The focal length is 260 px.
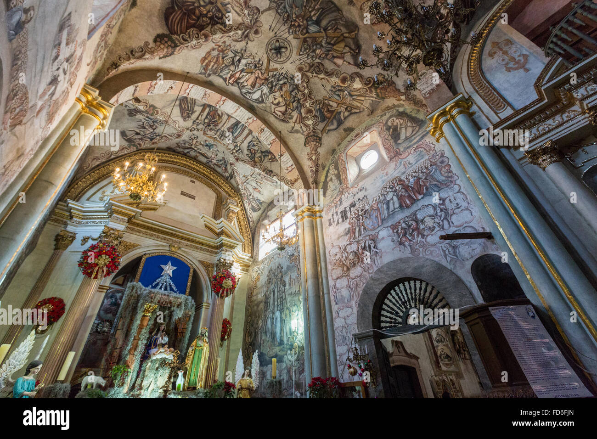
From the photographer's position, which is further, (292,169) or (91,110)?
(292,169)

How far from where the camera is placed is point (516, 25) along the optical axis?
5176 mm

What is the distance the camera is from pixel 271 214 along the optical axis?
12141 millimetres

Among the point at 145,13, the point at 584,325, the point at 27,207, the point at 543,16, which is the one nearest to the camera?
the point at 584,325

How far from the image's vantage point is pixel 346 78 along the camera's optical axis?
8125mm

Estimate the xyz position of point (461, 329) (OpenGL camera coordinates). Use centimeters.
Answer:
(281, -188, -446)

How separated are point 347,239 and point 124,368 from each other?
767cm

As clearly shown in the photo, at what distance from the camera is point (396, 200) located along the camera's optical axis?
265 inches

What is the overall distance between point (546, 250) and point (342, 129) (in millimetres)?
6990

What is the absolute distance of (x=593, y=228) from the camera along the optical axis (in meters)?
3.50

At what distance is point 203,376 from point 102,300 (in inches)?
161

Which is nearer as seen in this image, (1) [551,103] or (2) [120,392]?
(1) [551,103]

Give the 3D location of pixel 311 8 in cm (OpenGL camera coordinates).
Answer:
(36, 577, -708)

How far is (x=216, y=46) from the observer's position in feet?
25.2

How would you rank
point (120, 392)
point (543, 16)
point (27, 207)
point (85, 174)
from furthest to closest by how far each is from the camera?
point (85, 174), point (120, 392), point (543, 16), point (27, 207)

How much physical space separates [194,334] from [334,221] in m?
7.01

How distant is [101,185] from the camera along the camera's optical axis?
33.1ft

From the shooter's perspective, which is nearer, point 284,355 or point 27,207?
point 27,207

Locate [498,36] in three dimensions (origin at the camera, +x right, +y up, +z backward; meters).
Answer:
(4.13, 3.78, -5.35)

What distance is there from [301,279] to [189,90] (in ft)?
23.3

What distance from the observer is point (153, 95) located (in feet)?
31.2

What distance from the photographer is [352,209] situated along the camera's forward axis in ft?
26.1

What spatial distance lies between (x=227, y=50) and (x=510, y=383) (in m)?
9.83
